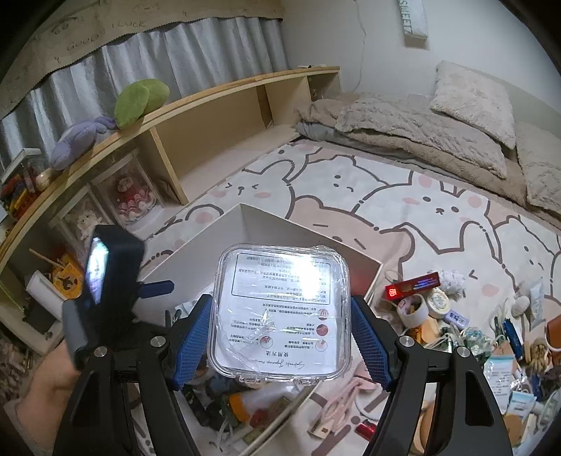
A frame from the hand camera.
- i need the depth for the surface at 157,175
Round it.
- about 54 cm
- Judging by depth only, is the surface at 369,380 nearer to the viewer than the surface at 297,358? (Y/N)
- N
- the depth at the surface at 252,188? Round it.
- about 62 cm
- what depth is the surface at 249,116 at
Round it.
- about 92 cm
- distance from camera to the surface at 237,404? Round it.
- about 21 cm
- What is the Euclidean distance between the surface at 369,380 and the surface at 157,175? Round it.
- about 68 cm
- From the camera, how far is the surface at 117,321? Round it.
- about 12 cm
